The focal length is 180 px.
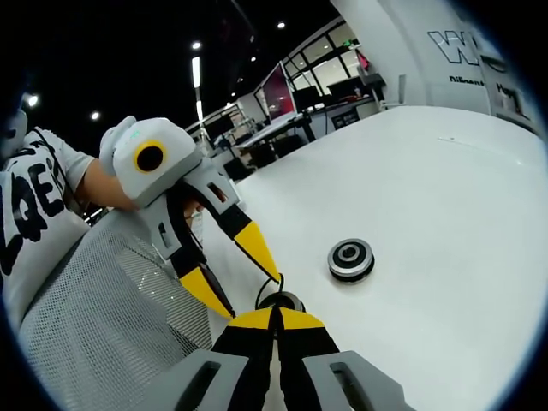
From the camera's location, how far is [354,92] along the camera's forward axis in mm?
2118

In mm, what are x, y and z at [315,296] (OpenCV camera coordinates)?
(36, 72, 152)

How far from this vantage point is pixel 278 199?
35.5 centimetres

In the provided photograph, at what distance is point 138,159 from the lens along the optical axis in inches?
4.16

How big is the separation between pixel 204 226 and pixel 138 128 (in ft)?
1.11

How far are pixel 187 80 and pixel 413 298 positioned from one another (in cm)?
435.9

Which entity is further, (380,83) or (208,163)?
(380,83)

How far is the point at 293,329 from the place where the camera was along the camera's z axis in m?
0.08

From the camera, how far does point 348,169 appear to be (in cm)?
33.0

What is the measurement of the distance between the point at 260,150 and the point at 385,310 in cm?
364.2

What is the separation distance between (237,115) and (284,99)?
4.80 meters

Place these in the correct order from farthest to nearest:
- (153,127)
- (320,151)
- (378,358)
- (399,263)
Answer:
(320,151) > (399,263) > (153,127) > (378,358)

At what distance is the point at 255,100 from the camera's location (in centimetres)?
456.9

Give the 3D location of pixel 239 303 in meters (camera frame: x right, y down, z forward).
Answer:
(-0.041, 0.095, 0.183)

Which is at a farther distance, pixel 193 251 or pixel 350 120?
pixel 350 120

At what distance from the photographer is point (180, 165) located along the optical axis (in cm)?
13.7

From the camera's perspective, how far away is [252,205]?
38.3 cm

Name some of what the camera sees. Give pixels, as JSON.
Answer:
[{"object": "thin rubber ring", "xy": [276, 287]}]
